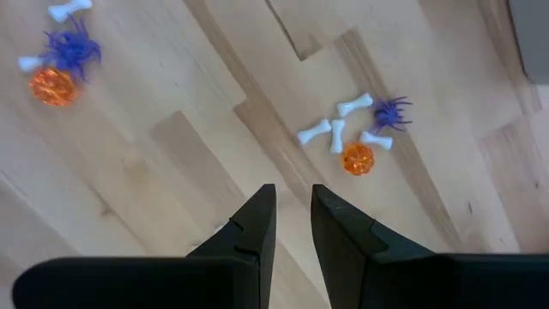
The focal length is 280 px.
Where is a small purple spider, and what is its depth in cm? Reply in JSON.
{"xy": [73, 50], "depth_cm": 17.1}
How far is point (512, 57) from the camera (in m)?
0.201
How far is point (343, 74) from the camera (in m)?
0.194
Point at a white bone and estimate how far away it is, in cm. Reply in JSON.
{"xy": [364, 101], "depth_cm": 19.7}
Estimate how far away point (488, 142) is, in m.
0.219
